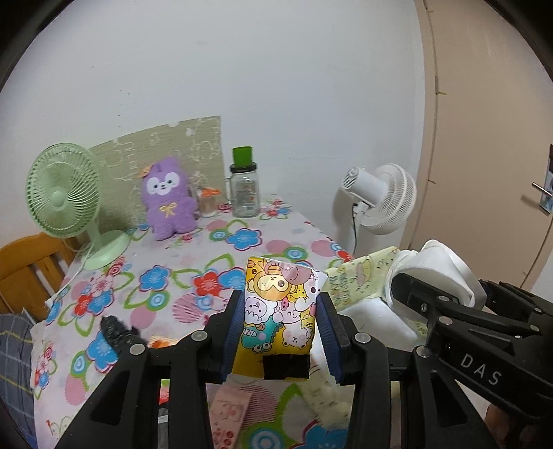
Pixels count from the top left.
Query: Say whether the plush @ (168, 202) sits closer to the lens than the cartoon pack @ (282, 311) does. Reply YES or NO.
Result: NO
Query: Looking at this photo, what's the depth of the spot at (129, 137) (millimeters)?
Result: about 433 mm
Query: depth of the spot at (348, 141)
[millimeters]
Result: about 747 mm
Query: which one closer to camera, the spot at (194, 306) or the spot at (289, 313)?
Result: the spot at (289, 313)
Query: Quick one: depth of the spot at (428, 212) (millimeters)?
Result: about 982 mm
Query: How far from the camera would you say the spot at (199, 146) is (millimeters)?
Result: about 548 mm
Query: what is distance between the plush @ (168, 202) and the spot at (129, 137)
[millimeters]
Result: about 246 mm
